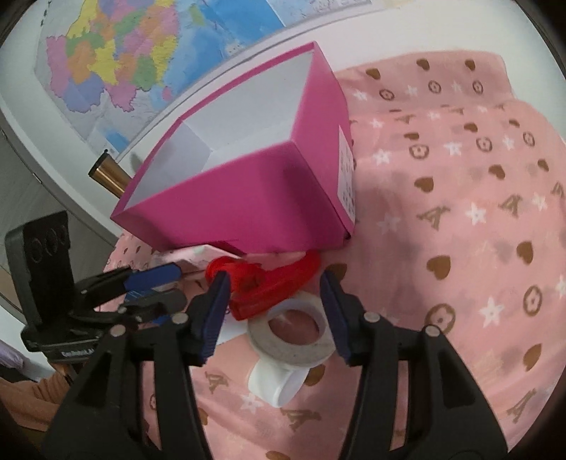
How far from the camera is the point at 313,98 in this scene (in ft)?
0.409

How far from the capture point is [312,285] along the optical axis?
0.522 feet

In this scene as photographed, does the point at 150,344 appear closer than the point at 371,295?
Yes

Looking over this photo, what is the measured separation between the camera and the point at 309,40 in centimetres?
23.1

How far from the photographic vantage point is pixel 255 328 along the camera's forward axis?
0.114m

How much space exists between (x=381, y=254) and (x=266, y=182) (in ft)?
0.317

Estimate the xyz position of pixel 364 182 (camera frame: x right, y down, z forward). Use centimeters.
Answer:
(8.3, -3.6, 18.7)

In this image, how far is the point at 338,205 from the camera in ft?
0.438

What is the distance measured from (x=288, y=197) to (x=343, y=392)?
0.416 ft

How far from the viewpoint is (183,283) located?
0.788 ft

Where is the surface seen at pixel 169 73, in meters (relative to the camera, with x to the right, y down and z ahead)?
(-0.202, -0.286, 0.313)

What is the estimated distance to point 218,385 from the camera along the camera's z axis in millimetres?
139

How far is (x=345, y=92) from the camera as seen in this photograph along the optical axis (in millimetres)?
263

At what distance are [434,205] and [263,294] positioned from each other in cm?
14.5

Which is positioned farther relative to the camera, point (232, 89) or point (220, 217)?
point (232, 89)

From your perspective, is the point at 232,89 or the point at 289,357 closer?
the point at 289,357

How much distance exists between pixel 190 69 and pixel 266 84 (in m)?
0.161

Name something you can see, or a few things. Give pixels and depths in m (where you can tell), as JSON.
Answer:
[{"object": "white tape roll", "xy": [293, 335], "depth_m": 0.142}, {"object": "white cap", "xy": [276, 382], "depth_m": 0.100}, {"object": "brass tube", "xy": [109, 173], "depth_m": 0.435}, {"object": "wall", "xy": [40, 115]}]
